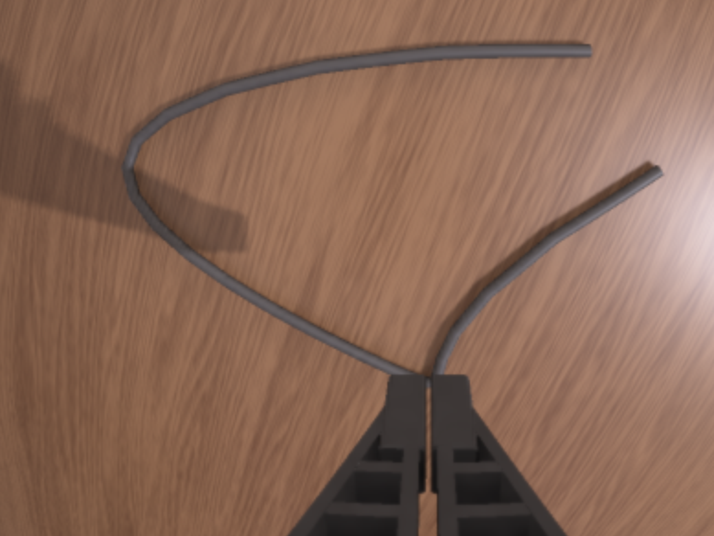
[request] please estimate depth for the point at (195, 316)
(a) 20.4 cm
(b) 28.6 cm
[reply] a
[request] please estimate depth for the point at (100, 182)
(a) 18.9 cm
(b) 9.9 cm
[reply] a
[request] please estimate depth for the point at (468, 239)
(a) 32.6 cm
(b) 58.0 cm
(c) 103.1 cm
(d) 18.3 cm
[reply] d
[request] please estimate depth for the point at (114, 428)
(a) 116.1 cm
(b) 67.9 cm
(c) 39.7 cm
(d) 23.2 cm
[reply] d
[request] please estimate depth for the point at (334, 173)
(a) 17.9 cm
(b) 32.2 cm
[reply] a
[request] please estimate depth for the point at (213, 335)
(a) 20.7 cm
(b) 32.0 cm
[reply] a
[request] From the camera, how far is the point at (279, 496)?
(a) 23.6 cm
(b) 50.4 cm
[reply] a
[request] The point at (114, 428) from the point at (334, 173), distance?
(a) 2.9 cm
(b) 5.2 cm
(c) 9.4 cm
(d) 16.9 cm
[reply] d
